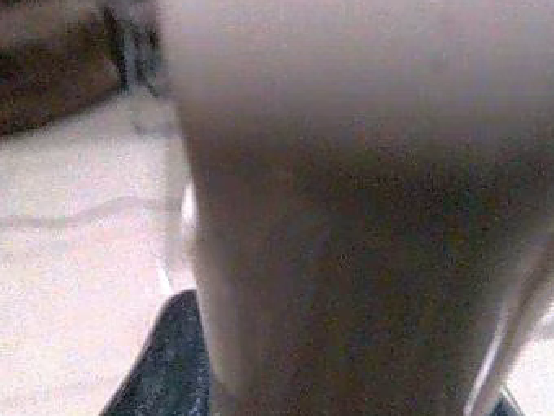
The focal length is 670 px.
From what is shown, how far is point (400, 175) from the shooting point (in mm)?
53

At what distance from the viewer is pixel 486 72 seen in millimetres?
53

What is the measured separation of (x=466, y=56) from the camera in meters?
0.05

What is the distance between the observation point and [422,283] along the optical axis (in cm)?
5.5

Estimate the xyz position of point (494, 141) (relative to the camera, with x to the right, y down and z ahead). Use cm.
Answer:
(1.7, -0.5, 5.3)

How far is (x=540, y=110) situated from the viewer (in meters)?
0.05

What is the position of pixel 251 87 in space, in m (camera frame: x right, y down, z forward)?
(-0.002, -0.010, 0.054)

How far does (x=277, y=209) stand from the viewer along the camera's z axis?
0.06 meters

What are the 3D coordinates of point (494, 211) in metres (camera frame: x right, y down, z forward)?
(0.017, 0.000, 0.054)

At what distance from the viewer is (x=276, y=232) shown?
5.6cm

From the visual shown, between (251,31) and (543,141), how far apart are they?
0.97 inches

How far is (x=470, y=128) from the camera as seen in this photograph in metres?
0.05

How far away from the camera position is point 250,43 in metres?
0.05
